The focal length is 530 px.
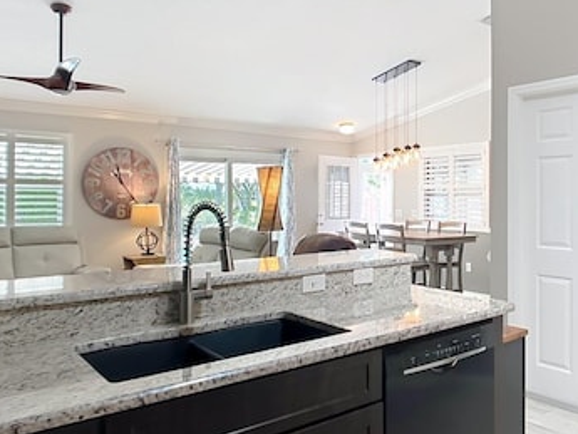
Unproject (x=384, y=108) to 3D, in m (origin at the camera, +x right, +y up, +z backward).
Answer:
(1.41, 1.60, -7.59)

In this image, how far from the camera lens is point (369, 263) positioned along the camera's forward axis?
218cm

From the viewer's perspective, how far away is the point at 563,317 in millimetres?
3241

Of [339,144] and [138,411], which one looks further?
[339,144]

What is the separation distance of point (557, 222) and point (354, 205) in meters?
5.52

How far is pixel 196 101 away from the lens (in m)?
6.72

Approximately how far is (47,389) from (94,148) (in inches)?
233

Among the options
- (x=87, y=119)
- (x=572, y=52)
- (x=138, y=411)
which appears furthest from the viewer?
(x=87, y=119)

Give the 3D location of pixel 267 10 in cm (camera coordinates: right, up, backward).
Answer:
(-17, 177, -452)

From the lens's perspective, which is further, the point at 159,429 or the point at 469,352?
the point at 469,352

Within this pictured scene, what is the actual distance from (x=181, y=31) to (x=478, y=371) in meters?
3.99

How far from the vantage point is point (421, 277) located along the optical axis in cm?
679

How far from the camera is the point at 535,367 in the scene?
3415 mm

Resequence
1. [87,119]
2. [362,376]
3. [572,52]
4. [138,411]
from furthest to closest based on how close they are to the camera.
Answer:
[87,119] → [572,52] → [362,376] → [138,411]

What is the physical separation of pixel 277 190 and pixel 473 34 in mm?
3978

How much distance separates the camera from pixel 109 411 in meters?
1.22

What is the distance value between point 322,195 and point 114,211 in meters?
3.10

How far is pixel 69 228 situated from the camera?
637 cm

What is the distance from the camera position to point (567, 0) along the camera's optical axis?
3.06 metres

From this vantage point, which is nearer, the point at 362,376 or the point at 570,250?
the point at 362,376

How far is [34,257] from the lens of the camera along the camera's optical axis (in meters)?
6.08

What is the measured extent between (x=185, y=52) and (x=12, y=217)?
2818 millimetres

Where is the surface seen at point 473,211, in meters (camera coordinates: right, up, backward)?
(2.48, 0.07, -6.84)
